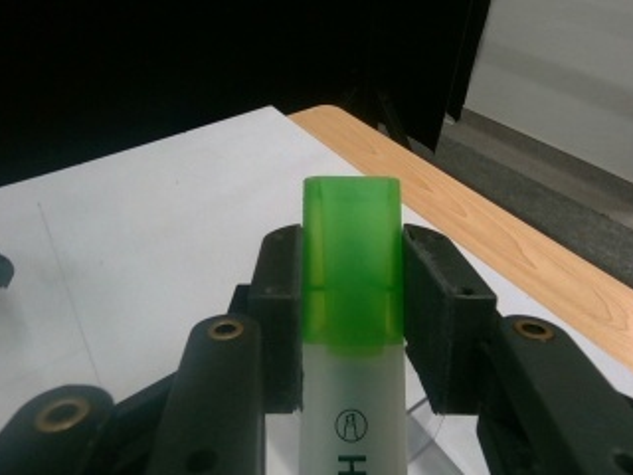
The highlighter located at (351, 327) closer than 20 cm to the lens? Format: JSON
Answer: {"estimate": true}
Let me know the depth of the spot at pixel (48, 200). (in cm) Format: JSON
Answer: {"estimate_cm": 42.5}
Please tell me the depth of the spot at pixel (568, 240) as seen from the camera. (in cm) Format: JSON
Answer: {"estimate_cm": 131.5}
